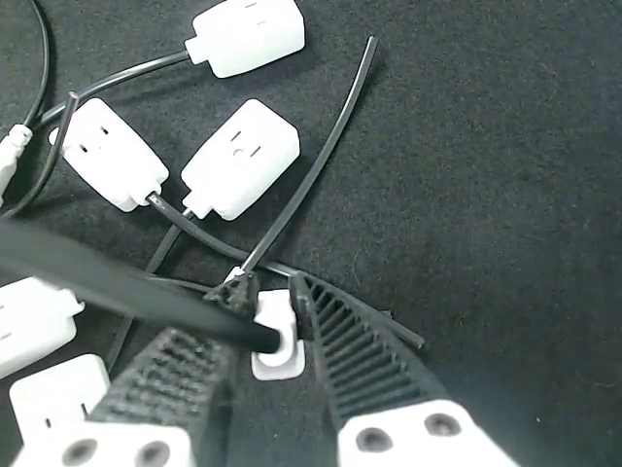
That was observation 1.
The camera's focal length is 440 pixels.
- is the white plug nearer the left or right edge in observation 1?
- Left.
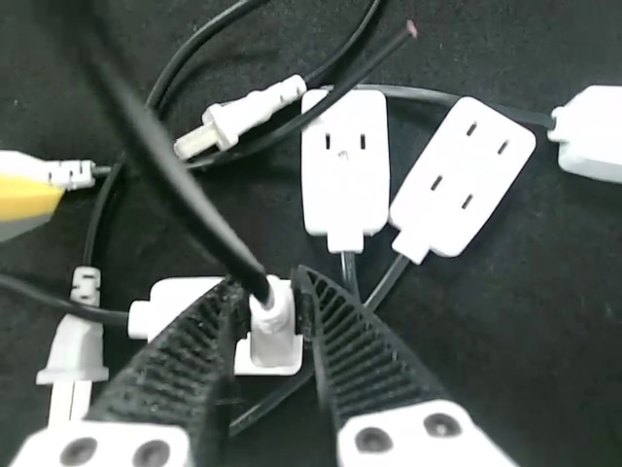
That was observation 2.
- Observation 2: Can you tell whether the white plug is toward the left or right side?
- Right.
